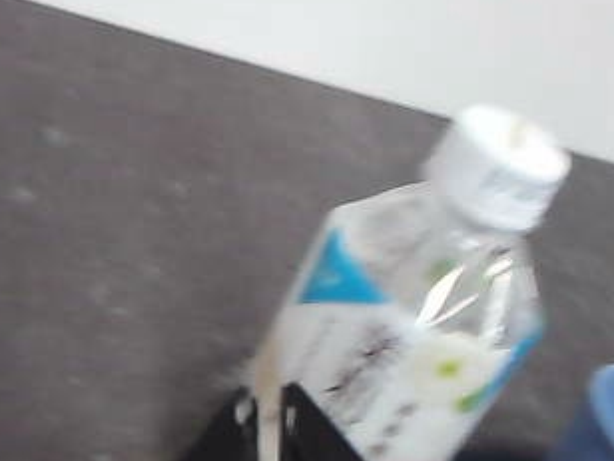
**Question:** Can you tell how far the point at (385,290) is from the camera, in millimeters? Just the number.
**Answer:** 224

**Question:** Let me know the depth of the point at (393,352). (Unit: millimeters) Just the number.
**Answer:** 225

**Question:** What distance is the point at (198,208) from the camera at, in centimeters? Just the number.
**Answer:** 54.6

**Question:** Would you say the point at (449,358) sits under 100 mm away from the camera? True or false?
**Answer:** false

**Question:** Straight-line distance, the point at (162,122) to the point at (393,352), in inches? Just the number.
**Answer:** 16.5

